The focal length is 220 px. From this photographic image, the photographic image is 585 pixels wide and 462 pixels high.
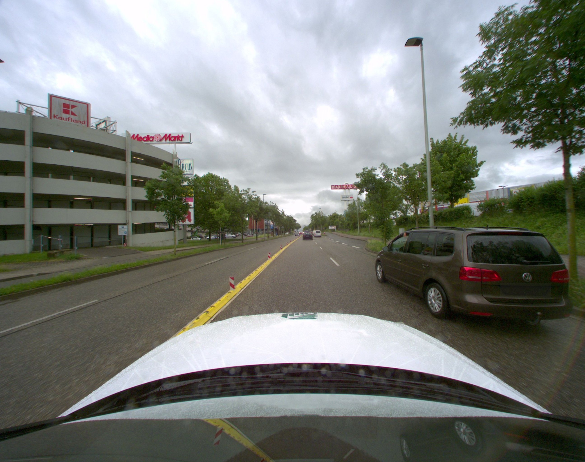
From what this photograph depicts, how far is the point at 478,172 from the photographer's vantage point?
2485 centimetres

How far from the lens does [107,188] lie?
24239mm

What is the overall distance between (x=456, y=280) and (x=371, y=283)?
317 centimetres

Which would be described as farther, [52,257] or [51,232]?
[51,232]

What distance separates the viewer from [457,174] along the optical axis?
23.9 m

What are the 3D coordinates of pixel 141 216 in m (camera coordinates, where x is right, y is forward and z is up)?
(-19.25, 27.16, 1.57)

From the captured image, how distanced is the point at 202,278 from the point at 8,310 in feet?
14.1

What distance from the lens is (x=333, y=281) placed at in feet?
22.0

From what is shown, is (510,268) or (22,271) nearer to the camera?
(510,268)

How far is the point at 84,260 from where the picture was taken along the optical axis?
16.7m

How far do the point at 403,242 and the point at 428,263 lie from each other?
129 centimetres

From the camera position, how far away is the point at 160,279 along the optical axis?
26.5 feet

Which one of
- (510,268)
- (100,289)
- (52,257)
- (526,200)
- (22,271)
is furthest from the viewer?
(52,257)

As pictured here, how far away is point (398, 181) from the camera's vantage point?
23.8 metres

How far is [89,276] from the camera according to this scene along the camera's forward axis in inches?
349

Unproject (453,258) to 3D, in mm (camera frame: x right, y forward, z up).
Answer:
(2481, 3450, -445)

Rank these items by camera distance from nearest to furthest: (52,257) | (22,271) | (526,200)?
(22,271)
(526,200)
(52,257)

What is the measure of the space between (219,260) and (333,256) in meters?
6.80

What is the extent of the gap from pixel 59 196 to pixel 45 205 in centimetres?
328

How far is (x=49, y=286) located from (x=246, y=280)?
6.73 meters

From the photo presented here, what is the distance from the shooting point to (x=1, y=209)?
22.6 meters

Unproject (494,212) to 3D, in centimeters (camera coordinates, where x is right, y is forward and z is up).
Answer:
(1665, 1844, 144)

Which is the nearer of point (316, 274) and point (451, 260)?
point (451, 260)
